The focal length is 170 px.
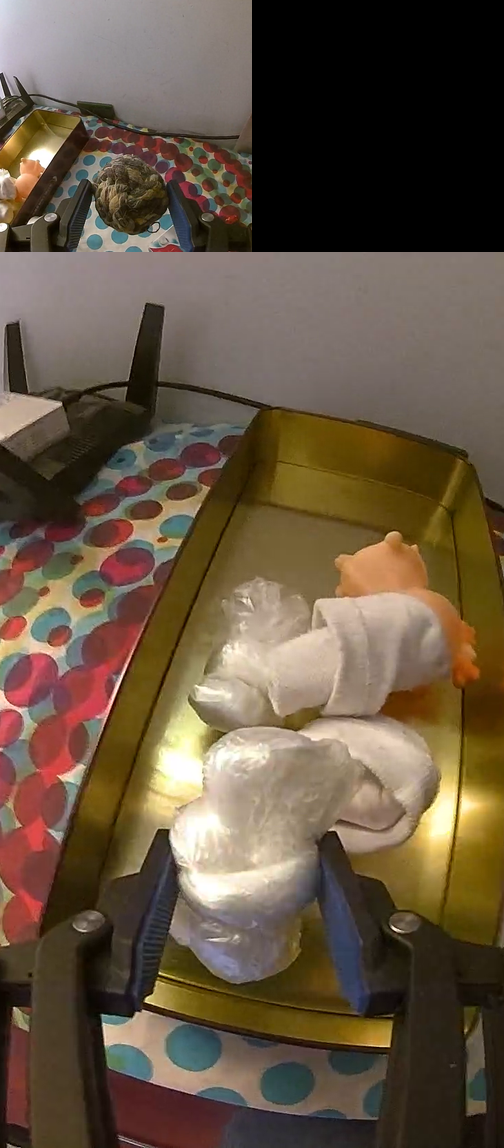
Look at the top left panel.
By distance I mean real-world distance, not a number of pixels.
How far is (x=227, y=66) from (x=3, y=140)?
1.790 ft

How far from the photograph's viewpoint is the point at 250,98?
8.24 inches

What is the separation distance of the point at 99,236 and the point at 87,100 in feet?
0.919

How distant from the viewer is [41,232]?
60mm

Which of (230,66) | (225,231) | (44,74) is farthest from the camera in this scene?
(44,74)

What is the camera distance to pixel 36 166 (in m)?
0.265

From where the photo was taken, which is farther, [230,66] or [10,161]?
[10,161]

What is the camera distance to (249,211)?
18.7cm

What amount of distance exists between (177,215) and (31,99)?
52.4cm

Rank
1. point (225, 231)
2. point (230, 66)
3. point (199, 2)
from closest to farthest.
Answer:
1. point (225, 231)
2. point (199, 2)
3. point (230, 66)

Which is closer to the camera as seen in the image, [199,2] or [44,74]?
[199,2]

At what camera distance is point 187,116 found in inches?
11.27

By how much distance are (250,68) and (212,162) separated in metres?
0.161

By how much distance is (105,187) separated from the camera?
3.87 inches

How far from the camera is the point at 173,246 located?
0.572 ft

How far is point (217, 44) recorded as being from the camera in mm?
179

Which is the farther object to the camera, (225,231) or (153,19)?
(153,19)

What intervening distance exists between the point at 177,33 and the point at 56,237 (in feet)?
0.783

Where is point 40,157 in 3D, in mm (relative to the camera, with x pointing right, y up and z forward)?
(-180, -63, 334)

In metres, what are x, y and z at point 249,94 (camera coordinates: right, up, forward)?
(0.178, 0.050, 0.206)

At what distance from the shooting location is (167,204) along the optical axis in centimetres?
10.1

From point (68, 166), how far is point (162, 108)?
19.4 cm

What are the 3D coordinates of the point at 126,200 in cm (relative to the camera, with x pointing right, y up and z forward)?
(0.0, -4.0, 8.8)
